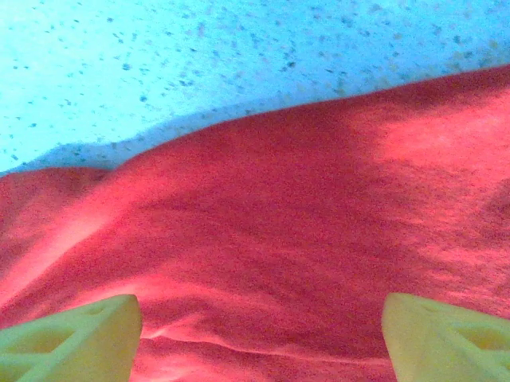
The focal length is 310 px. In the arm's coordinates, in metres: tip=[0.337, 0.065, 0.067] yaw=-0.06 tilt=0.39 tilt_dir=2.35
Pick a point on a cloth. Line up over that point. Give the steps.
Cloth: pixel (272, 238)
Where the gripper would land: (294, 246)
Error right in the picture ≈ -0.010 m
Error up in the picture ≈ 0.003 m
Picture right, in the arm's axes = (cos(yaw), sin(yaw)) = (cos(-0.06), sin(-0.06)) = (0.998, -0.060)
Picture up, in the arm's axes = (-sin(yaw), cos(yaw)) = (0.060, 0.998)
Move = error right * picture right + error up * picture up = -0.010 * (0.998, -0.060) + 0.003 * (0.060, 0.998) = (-0.010, 0.004) m
New position = tip + move = (0.337, 0.065) + (-0.010, 0.004) = (0.327, 0.069) m
Distance to move = sqrt((-0.010)^2 + 0.004^2) = 0.011 m
Already lined up (within 0.02 m)? 0.011 < 0.02, so yes
